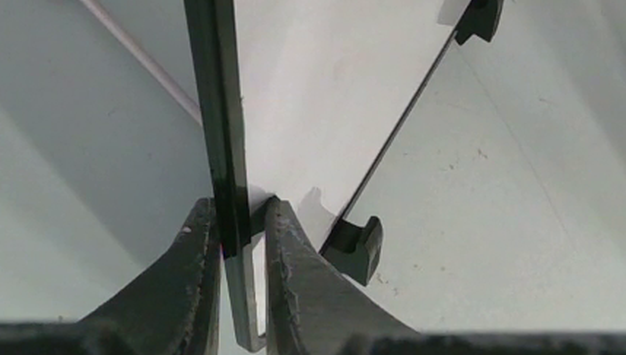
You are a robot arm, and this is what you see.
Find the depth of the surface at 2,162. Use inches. 7.2 inches or so.
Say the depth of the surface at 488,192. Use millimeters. I'd say 334 millimeters.
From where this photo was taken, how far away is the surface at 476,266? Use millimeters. I'd say 320 millimeters.
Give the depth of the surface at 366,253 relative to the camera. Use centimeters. About 25.4 centimeters from the camera.
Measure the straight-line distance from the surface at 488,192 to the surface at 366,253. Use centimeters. Estimated: 10.7 centimeters.
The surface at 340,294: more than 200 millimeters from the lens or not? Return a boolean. False
